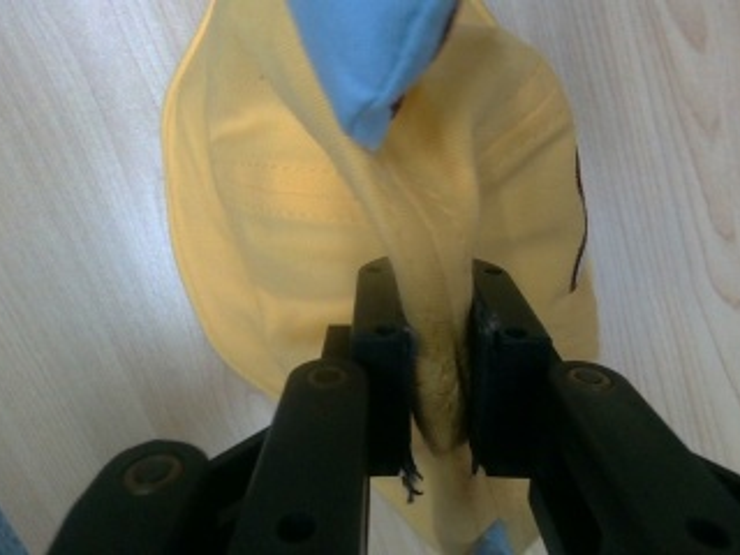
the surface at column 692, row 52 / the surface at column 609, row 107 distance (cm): 4
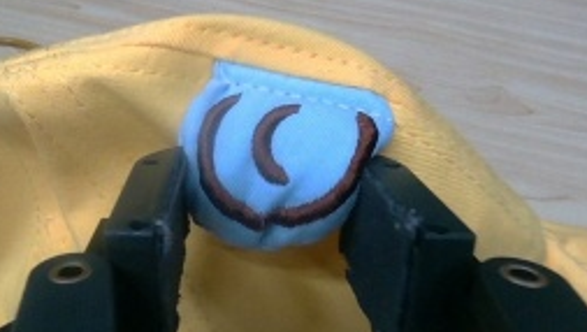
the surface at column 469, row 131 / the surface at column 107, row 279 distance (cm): 29
